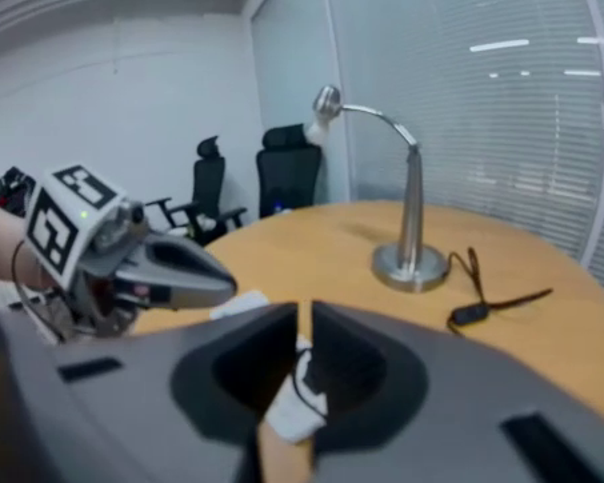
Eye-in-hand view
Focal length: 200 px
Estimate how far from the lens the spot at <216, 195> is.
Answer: ~1442 millimetres.
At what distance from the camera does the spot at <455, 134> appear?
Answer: ~548 millimetres.
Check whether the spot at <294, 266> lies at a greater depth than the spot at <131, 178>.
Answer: No.
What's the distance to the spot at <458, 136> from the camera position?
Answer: ~545 millimetres.
